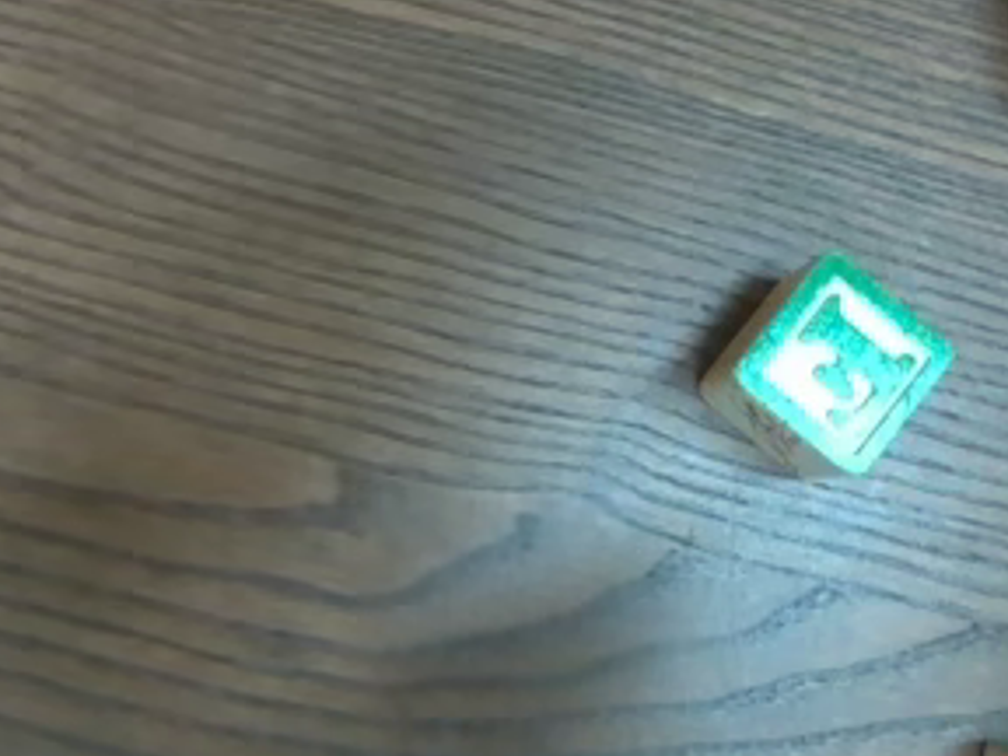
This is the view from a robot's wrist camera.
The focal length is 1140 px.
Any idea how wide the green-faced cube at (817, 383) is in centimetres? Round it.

3cm

